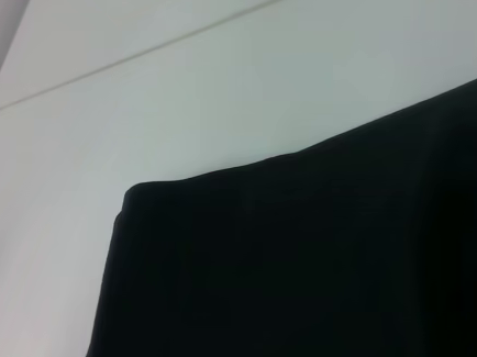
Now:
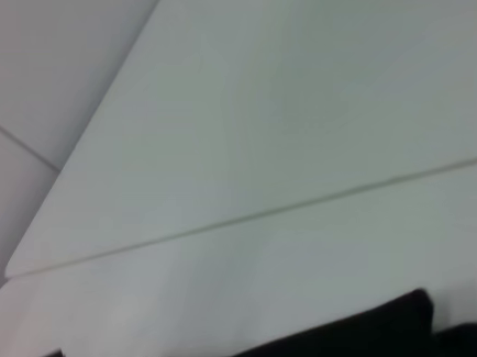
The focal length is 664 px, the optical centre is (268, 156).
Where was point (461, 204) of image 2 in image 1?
out of view
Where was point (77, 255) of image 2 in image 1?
[68, 75]
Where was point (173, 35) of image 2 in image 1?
out of view
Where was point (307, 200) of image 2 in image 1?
out of view
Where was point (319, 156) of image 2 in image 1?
out of view
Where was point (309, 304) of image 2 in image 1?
[374, 90]
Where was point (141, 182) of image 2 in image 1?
out of view
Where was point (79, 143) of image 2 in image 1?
out of view
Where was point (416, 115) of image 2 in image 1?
out of view
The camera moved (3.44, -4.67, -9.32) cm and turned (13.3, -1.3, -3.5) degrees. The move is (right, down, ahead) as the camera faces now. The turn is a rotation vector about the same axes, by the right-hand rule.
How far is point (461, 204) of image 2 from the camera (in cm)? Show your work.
Match in image 1: out of view, so can't triangulate
Depth ~ 39.2 cm
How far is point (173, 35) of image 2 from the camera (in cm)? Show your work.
Match in image 1: out of view, so can't triangulate
Depth ~ 97.0 cm
